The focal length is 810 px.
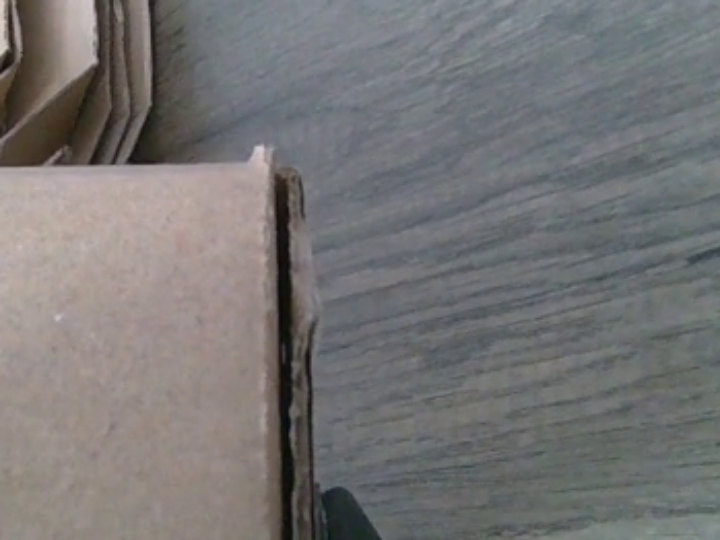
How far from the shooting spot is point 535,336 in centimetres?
20.8

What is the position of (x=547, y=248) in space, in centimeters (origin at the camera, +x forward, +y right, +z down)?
(21.2, 4.7, -0.6)

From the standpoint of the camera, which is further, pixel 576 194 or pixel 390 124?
pixel 390 124

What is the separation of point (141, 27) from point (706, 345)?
27.4cm

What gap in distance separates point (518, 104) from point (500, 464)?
0.10 m

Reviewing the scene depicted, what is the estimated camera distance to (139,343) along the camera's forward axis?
5.9cm

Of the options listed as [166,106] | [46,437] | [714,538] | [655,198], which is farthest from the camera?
[166,106]

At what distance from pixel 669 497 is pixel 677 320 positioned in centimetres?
3.8

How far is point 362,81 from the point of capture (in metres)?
0.27

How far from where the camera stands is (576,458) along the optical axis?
0.633ft

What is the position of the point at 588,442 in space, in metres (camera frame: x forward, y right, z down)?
(0.193, 0.052, 0.039)

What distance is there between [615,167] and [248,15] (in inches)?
6.84

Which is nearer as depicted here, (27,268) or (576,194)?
(27,268)

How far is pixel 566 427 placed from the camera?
0.20m

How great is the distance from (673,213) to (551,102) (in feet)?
0.16

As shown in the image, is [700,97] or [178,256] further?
[700,97]

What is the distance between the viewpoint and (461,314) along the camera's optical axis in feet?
0.73

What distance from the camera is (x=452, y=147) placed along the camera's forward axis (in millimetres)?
239

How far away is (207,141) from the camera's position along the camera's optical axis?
313 millimetres

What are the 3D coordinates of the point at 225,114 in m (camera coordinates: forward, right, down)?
(0.310, -0.053, -0.061)

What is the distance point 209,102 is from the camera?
1.046 feet

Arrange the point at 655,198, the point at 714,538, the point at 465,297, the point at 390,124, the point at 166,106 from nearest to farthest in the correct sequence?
the point at 714,538, the point at 655,198, the point at 465,297, the point at 390,124, the point at 166,106
